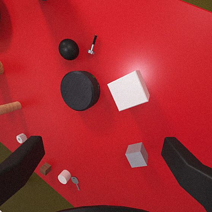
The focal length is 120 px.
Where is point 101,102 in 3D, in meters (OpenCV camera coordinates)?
(-0.009, -0.007, 0.268)

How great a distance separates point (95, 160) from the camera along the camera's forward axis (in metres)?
0.33

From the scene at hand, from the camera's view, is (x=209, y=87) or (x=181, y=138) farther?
(x=181, y=138)

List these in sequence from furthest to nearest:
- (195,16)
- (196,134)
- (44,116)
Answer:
1. (44,116)
2. (196,134)
3. (195,16)

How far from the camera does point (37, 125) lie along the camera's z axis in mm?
380

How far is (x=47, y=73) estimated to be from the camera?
303mm

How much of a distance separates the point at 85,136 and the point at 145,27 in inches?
10.69

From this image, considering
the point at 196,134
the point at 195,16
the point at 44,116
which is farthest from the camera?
the point at 44,116

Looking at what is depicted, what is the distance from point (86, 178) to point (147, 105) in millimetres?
292

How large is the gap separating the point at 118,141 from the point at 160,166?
0.339ft

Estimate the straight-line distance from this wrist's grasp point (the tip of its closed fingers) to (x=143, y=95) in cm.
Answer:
11.0

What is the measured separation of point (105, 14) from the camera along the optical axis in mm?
214

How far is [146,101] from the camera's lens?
0.18 meters

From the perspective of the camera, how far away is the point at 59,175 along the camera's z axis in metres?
0.37

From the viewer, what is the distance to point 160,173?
26.3 cm

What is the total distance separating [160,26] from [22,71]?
0.36 meters

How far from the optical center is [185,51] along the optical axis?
0.19m

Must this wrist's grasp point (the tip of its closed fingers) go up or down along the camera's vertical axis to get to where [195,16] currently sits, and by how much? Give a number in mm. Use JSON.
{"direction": "up", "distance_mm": 163}

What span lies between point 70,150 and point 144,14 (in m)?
0.36

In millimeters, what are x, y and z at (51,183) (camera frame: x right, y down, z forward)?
(-202, 289, 444)

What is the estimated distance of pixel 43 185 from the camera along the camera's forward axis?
185.5 cm

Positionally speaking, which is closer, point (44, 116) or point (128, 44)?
point (128, 44)

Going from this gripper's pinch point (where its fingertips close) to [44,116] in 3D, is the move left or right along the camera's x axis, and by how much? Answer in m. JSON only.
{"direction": "left", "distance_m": 0.182}

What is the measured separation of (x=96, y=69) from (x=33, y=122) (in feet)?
0.93

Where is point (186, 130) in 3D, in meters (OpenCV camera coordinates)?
(0.148, 0.046, 0.218)

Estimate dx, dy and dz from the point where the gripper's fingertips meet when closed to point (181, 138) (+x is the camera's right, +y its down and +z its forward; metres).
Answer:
(0.146, 0.027, 0.122)

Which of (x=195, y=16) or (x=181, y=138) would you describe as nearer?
(x=195, y=16)
